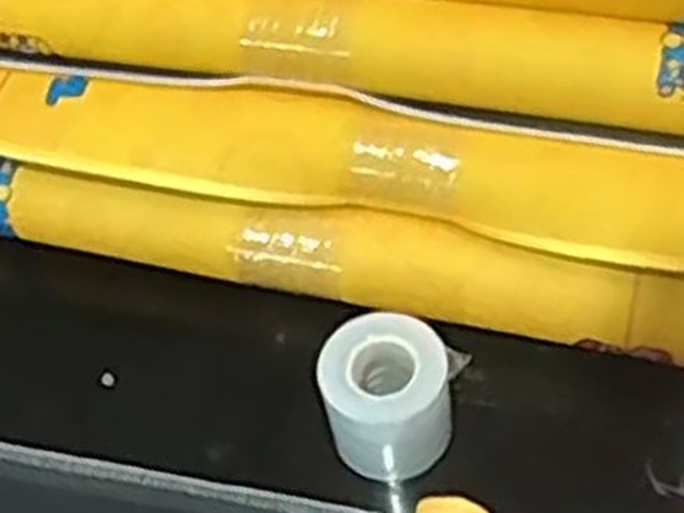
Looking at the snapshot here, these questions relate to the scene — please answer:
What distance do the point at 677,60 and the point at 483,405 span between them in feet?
0.702

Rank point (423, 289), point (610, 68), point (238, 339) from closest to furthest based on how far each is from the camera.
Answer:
point (610, 68) → point (423, 289) → point (238, 339)

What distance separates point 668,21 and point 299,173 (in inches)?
8.49

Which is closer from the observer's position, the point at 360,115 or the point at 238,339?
the point at 360,115

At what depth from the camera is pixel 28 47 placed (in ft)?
2.173

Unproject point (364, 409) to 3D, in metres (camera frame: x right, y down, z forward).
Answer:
(0.011, 0.076, 0.559)

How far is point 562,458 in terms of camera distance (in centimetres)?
60.2

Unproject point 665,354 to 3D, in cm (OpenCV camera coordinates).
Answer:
(17.2, 5.2, 59.2)

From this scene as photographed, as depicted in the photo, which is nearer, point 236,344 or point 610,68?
point 610,68

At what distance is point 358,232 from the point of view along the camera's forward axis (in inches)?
24.99

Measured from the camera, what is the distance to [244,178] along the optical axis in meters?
0.638

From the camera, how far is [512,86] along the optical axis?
1.943ft

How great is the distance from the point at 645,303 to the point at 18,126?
37.0 centimetres

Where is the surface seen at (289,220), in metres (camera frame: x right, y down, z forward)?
(-0.030, -0.020, 0.644)

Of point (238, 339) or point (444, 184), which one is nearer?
point (444, 184)

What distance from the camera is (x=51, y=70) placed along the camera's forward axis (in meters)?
0.661

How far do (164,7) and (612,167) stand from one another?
26.2cm

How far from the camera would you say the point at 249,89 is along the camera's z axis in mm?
632

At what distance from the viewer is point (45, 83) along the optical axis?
2.184 ft

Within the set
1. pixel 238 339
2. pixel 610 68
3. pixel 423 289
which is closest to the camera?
pixel 610 68

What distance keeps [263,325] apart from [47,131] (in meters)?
0.172

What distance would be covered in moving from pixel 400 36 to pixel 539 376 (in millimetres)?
204

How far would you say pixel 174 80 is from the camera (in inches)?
25.38
